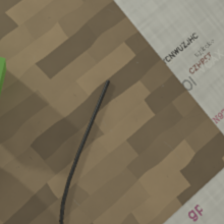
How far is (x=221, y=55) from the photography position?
490 millimetres

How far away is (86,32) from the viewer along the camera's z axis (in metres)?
0.458

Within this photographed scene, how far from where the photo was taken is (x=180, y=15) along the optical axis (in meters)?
0.485

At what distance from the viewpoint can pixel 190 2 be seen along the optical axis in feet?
1.608
